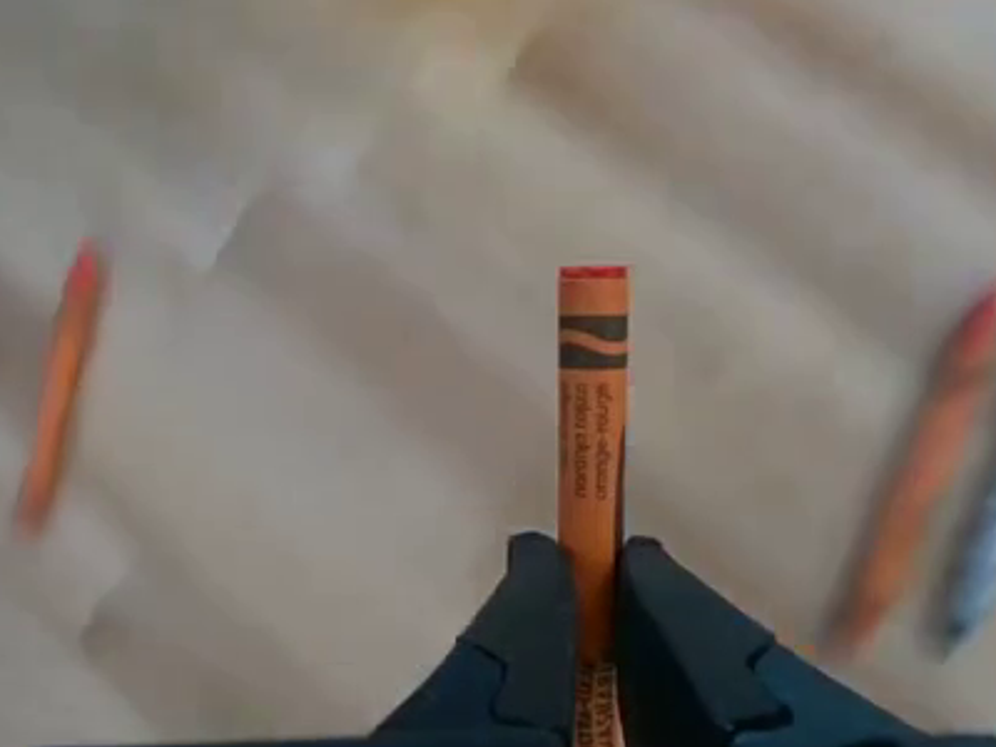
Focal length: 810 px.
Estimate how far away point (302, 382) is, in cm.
23.6
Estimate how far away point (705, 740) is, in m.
0.064
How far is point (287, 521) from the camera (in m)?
0.240
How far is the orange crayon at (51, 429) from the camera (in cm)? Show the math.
True size ~ 9.5 cm
Edges: (29, 530), (94, 244)
Apparent size = sqrt((94 - 29)**2 + (530 - 244)**2) = 293 px
Depth = focal length * true size / apparent size = 810 * 9.5 / 293 = 26.3 cm
